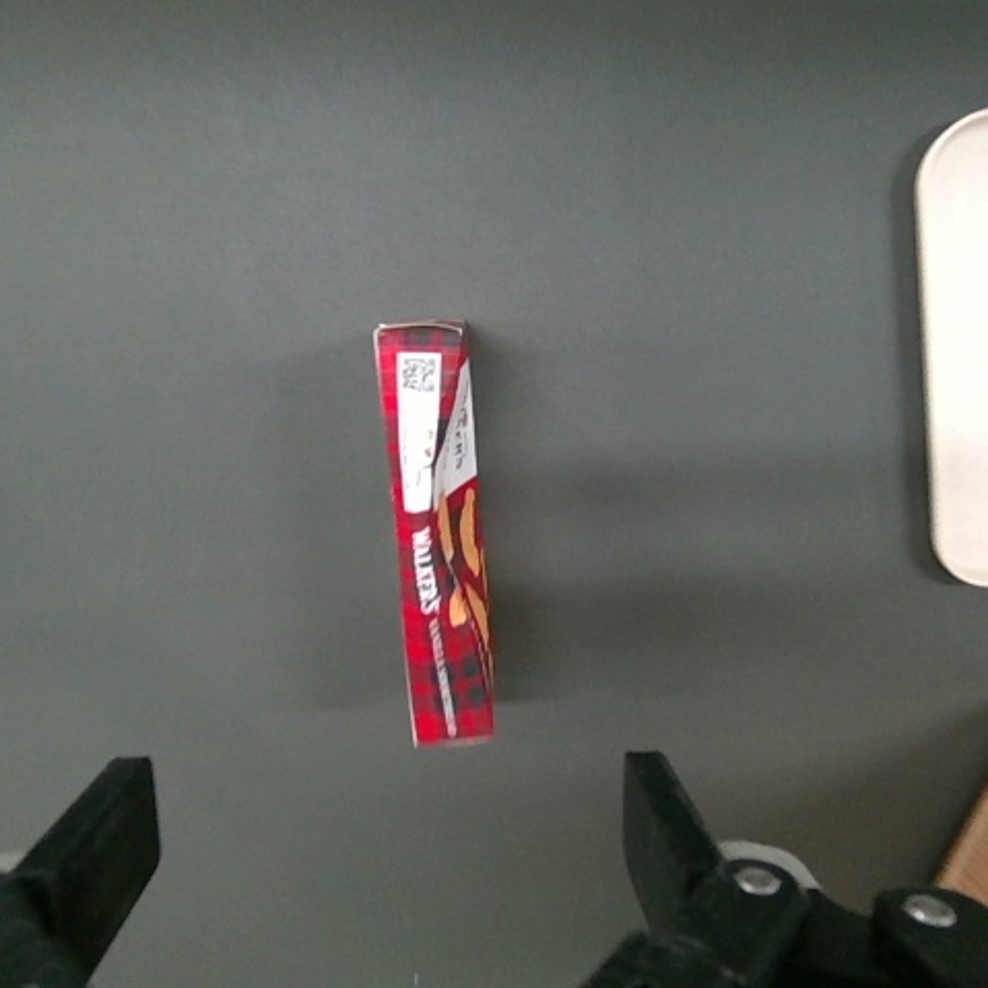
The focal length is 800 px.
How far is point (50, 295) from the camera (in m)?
0.464
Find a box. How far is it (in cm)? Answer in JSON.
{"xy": [440, 531], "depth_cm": 38.8}
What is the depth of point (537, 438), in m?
0.474
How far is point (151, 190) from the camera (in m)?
0.448
